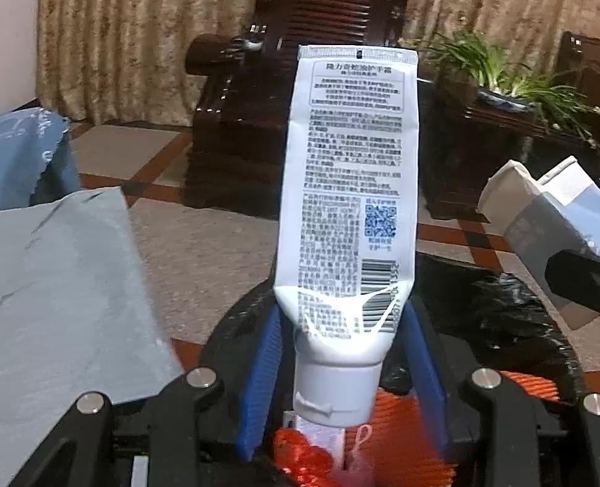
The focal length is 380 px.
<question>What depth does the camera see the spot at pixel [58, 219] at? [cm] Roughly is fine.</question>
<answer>44</answer>
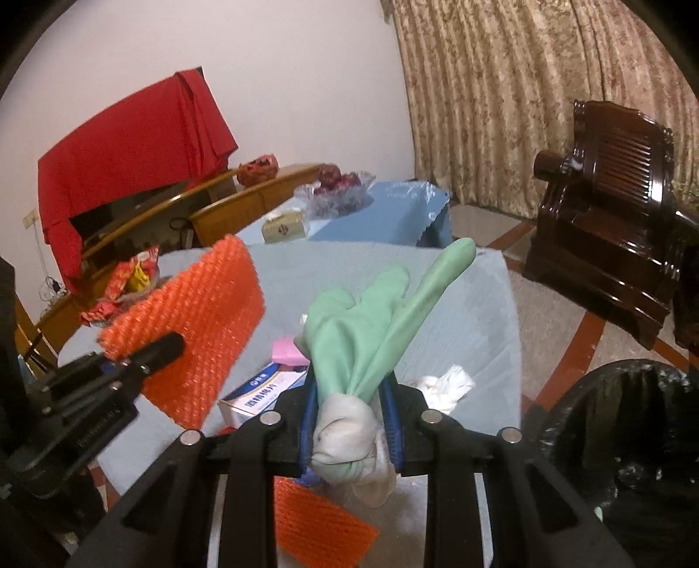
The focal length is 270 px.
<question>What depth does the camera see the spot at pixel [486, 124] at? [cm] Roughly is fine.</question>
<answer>155</answer>
